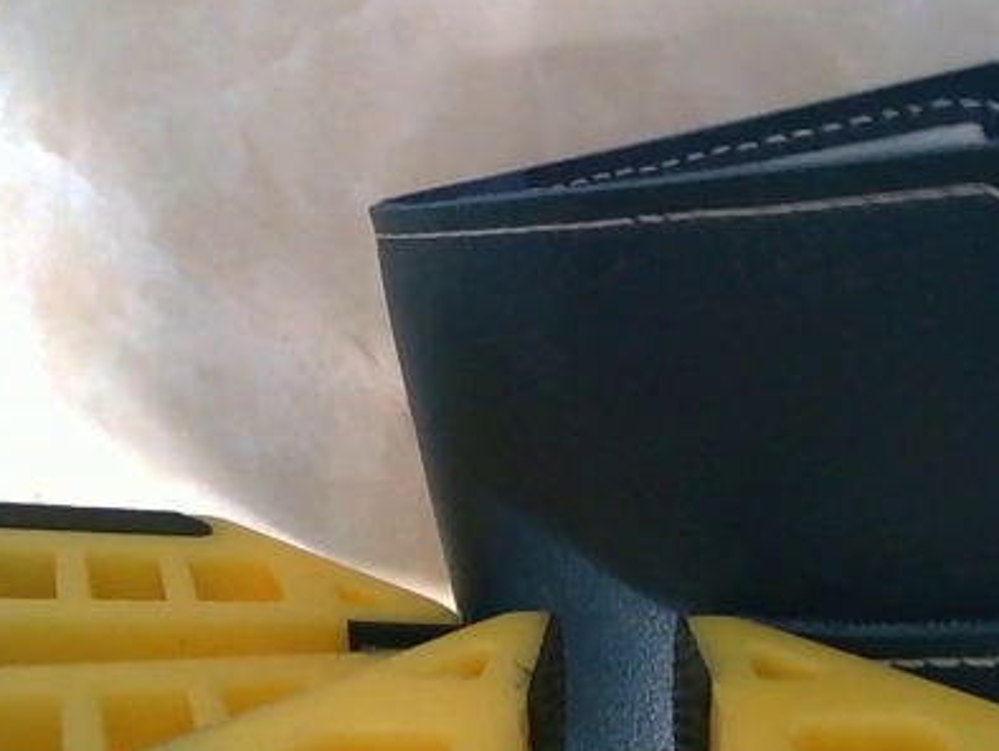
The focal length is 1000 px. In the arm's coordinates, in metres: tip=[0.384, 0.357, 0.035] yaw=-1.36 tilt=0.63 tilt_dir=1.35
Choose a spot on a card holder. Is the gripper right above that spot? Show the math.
Card holder: at (746, 402)
Where the gripper would land: (657, 634)
Error right in the picture ≈ 0.010 m
Error up in the picture ≈ 0.026 m
Picture right, in the arm's axes = (cos(yaw), sin(yaw)) = (cos(-1.36), sin(-1.36)) = (0.209, -0.978)
Picture up, in the arm's axes = (-sin(yaw), cos(yaw)) = (0.978, 0.209)
Move = error right × picture right + error up × picture up = 0.010 × (0.209, -0.978) + 0.026 × (0.978, 0.209) = (0.028, -0.004) m
New position = tip + move = (0.384, 0.357) + (0.028, -0.004) = (0.412, 0.353) m
Length of the move = √(0.028² + (-0.004)²) = 0.028 m
Lined up (within 0.02 m)? 0.028 ≥ 0.02, so no
